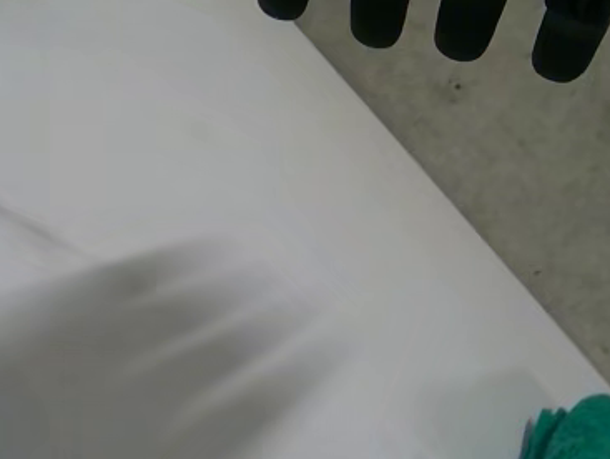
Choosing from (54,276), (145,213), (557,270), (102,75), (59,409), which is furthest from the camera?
(557,270)

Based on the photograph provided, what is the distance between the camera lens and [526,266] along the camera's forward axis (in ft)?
2.14

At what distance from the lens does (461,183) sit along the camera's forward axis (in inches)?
26.37

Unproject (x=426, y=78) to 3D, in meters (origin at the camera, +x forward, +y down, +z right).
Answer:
(0.670, -0.147, 0.119)

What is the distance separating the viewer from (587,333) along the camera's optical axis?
63.8 cm

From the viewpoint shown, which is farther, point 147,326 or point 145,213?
point 145,213

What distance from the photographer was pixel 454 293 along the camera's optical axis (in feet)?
1.61

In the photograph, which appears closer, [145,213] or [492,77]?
[145,213]

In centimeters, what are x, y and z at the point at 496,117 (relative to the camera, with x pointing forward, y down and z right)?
(64.8, -10.6, 18.1)

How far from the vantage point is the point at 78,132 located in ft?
0.96

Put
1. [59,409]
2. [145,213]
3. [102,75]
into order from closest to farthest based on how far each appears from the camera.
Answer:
1. [59,409]
2. [145,213]
3. [102,75]

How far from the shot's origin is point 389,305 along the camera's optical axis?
1.299 ft

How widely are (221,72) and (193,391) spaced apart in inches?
11.10

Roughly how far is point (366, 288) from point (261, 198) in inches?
3.20

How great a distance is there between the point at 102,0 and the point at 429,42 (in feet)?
1.19

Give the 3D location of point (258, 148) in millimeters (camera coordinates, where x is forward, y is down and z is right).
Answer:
(414, -50, -30)

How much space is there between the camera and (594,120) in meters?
0.61

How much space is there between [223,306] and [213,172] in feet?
0.32

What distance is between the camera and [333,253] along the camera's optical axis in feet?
1.27

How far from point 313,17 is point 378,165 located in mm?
221

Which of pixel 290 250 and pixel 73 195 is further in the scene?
pixel 290 250

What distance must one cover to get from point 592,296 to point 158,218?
0.48 metres

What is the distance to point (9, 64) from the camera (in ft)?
0.95
